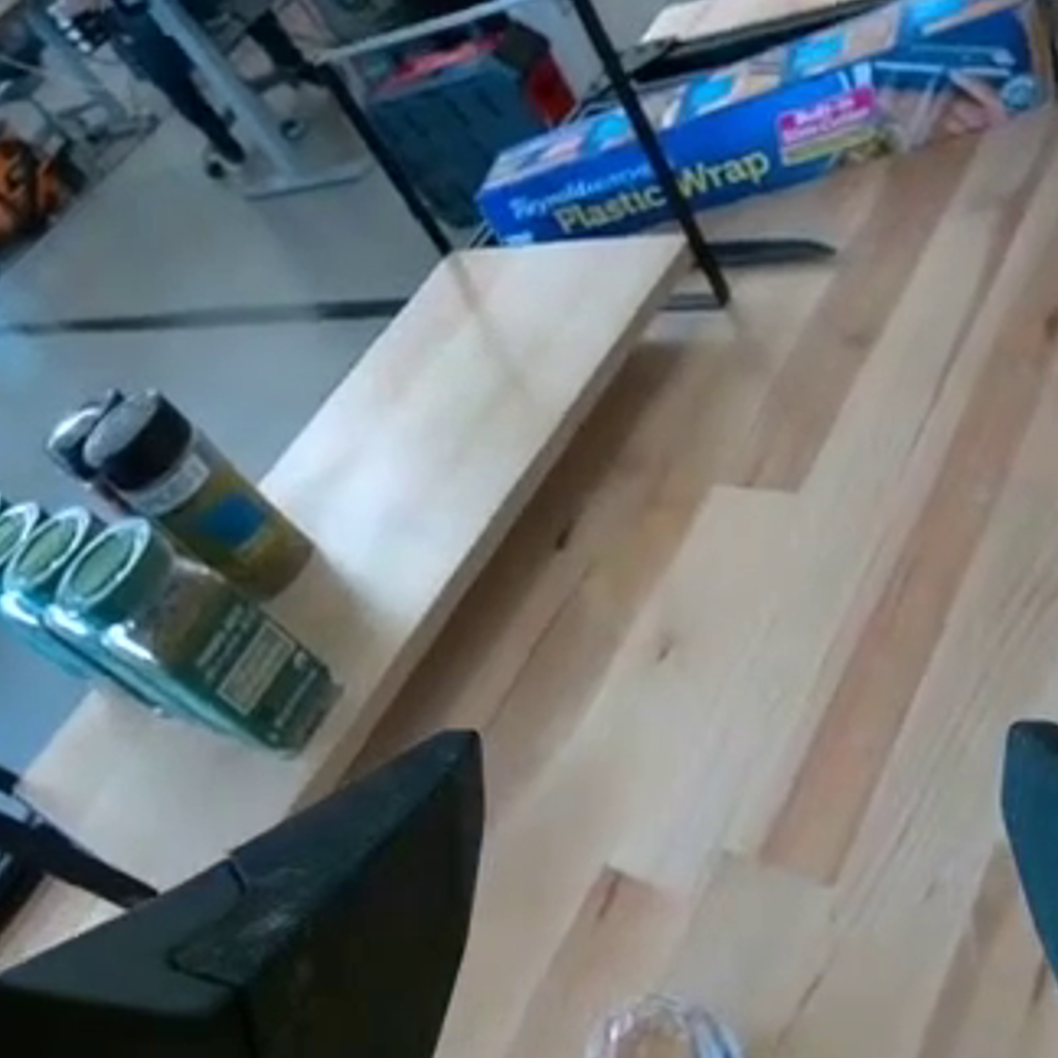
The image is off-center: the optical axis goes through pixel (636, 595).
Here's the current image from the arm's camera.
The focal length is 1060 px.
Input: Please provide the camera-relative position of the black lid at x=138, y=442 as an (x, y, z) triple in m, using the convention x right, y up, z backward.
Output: (-0.214, 0.065, -0.454)
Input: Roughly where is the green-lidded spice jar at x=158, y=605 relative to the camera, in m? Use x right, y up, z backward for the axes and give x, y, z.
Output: (-0.173, -0.004, -0.384)
